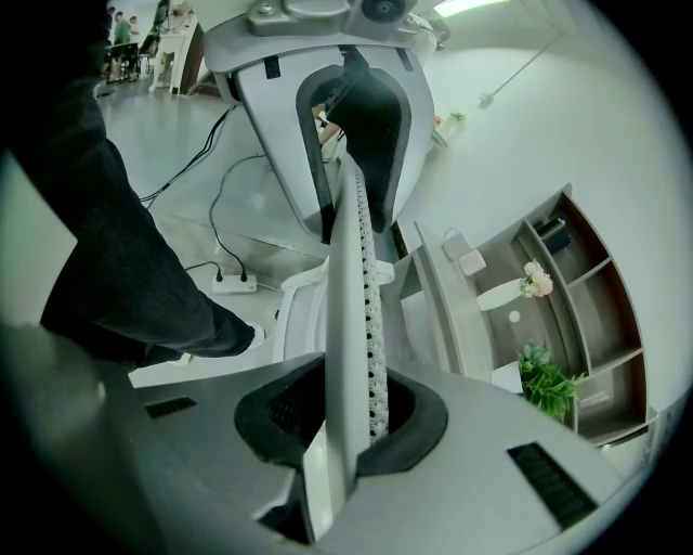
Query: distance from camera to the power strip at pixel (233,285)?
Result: Around 72.1 cm.
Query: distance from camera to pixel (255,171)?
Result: Around 83.2 cm.
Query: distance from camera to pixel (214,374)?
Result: Around 52.0 cm.
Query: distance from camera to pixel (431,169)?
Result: Around 105.8 cm.
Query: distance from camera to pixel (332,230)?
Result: Around 8.4 cm.
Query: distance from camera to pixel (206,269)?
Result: Around 68.7 cm.
